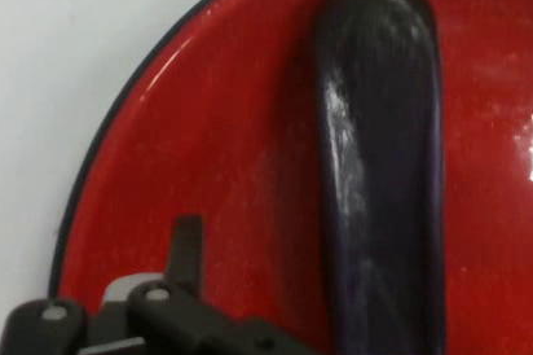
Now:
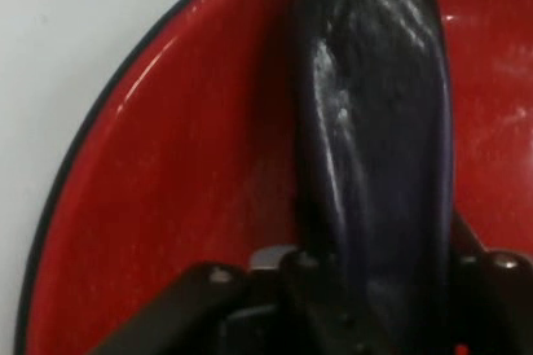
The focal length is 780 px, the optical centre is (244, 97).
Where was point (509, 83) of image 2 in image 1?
[487, 83]
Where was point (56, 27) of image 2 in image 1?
[83, 25]
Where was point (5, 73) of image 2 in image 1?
[37, 65]
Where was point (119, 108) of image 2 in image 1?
[141, 98]
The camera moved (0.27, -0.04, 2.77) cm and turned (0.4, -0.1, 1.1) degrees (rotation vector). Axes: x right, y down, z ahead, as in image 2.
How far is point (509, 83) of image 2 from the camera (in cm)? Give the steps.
In image 1: (487, 83)
Lens distortion: small
Without the rotation = (487, 83) rotated by (-0.4, 0.1, -1.1) degrees = (488, 84)
Shift in x = 488 - 509 = -21 px
Pixels from centre = 488 - 244 = 244 px
Depth = (focal length * move right - pixels from centre * move ahead) / shift = (780 * 0.27 - 244 * 2.77) / (-21) = (210.6 - 675.88) / (-21) = -465.28 / (-21) = 22.2 cm
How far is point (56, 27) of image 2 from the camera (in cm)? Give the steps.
In image 1: (83, 25)
Lens distortion: small
Without the rotation = (83, 25) rotated by (-0.4, 0.1, -1.1) degrees = (83, 34)
Shift in x = 83 - 56 = 27 px
Pixels from centre = 83 - 244 = -161 px
Depth = (focal length * move right - pixels from centre * move ahead) / shift = (780 * 0.27 - (-161) * 2.77) / 27 = (210.6 - (-445.97)) / 27 = 656.57 / 27 = 24.3 cm
